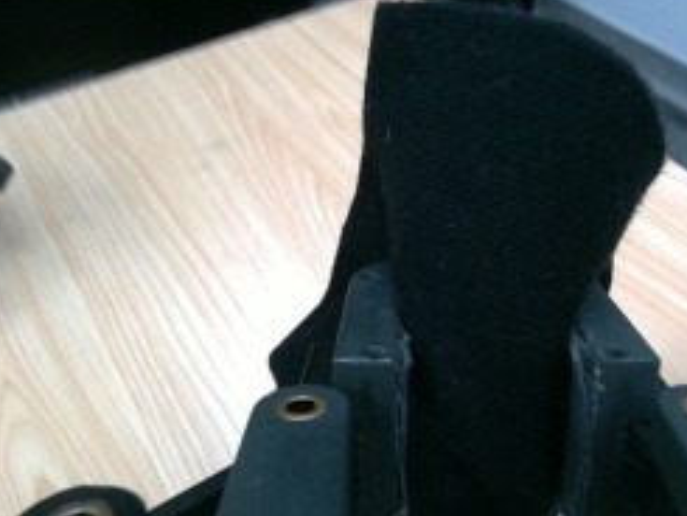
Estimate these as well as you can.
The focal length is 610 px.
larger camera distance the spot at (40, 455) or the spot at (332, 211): The spot at (332, 211).
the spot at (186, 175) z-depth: 47.9 centimeters.
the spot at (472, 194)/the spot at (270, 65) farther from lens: The spot at (270, 65).
